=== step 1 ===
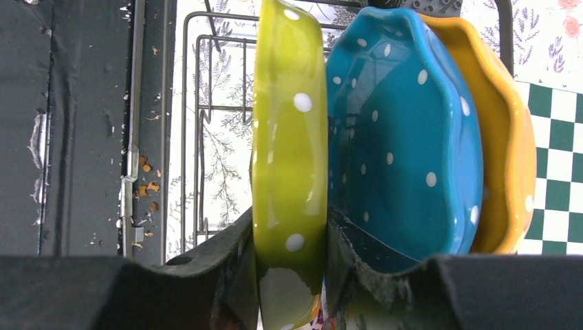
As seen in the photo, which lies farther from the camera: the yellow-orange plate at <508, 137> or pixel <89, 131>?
Pixel <89, 131> is farther.
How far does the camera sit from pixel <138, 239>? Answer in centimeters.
26.6 centimeters.
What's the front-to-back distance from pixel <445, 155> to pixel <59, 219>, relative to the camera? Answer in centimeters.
The gap is 14.5 centimeters.
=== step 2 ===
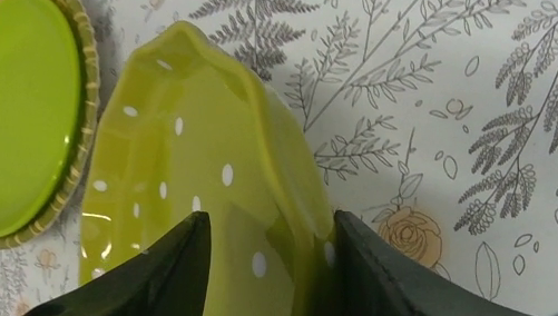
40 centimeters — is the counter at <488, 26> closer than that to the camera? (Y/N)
Y.
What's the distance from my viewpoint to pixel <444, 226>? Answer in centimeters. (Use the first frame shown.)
About 10.7 centimeters from the camera.
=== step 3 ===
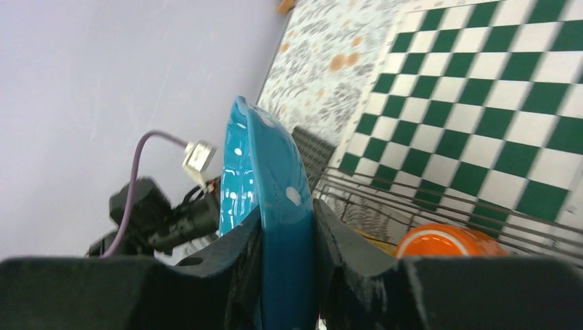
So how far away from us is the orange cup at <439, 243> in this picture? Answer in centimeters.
The depth is 26.5 centimeters.
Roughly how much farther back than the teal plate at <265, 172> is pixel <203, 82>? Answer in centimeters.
67.1 centimeters farther.
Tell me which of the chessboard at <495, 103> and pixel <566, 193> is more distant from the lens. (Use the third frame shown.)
Farther: the chessboard at <495, 103>
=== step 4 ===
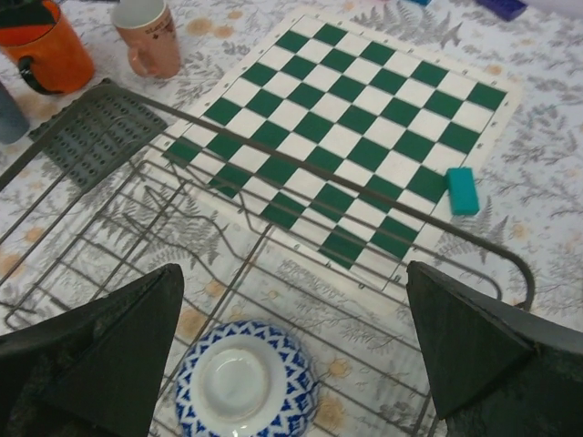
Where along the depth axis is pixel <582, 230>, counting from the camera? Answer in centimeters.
Estimated at 38.0 centimeters.
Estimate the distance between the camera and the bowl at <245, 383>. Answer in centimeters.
Estimated at 26.8 centimeters.
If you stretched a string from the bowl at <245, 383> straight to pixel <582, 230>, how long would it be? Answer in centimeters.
They're about 35.2 centimeters apart.
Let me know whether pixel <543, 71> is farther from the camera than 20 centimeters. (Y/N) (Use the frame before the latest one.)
Y.
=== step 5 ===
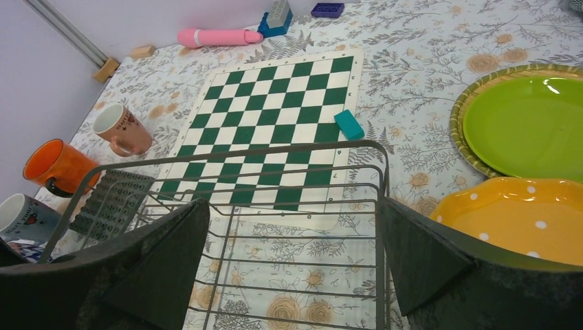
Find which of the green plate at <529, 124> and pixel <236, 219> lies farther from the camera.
Pixel <236, 219> lies farther out.
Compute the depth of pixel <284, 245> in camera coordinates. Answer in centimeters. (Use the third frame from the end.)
10.9 centimeters, roughly.
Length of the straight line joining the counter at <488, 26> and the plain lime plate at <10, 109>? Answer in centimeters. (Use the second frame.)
Approximately 27.6 centimeters.
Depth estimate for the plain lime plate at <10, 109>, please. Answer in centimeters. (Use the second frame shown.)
Maybe 30.0 centimeters.
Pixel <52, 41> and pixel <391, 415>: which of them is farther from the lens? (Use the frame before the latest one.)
pixel <52, 41>
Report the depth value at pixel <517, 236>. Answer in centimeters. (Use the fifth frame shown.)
26.5 centimeters from the camera.
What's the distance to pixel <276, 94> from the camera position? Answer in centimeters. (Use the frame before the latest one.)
49.8 centimeters.
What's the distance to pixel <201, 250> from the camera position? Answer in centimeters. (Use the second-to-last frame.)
Pixel <201, 250> sits about 40.7 centimeters away.
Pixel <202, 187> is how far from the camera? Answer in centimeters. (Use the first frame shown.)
Looks like 27.7 centimeters.
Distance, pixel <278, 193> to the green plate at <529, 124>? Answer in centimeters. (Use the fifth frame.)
About 31.5 centimeters, straight-line.
